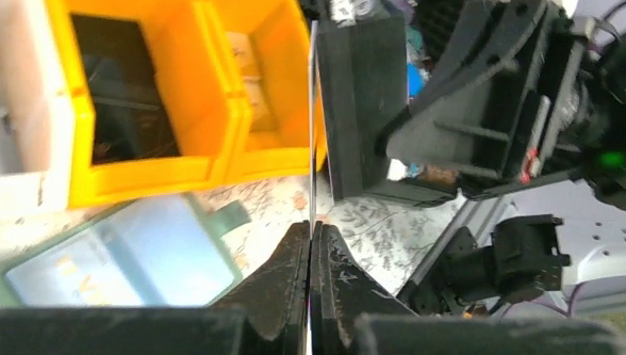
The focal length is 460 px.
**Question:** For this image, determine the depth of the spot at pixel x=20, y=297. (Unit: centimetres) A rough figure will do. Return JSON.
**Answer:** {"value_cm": 28}

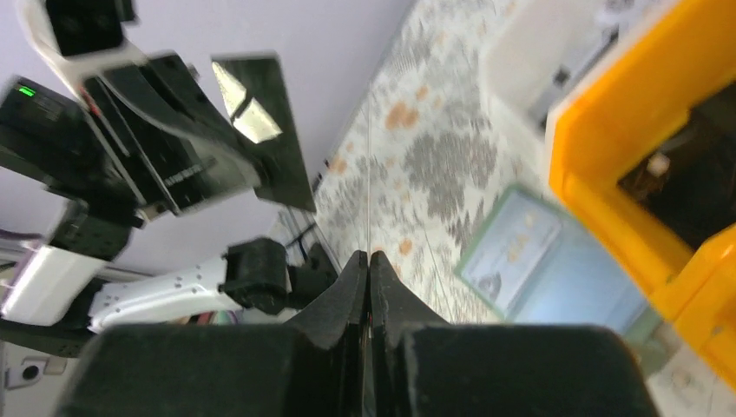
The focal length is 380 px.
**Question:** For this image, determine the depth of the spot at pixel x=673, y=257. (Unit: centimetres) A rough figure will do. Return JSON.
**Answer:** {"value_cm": 21}

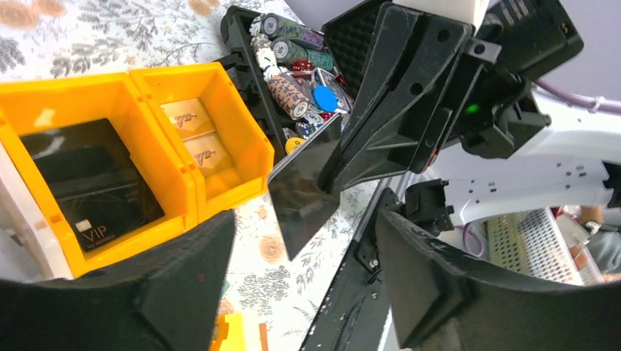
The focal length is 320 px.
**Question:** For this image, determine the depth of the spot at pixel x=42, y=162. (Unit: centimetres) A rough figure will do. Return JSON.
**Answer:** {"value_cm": 31}

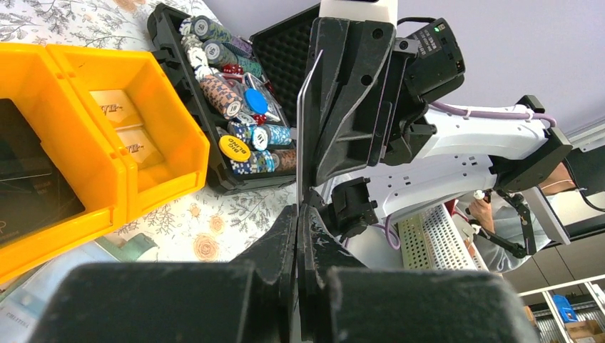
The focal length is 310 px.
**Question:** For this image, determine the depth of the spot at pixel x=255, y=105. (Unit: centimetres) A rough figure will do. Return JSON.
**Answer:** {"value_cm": 53}

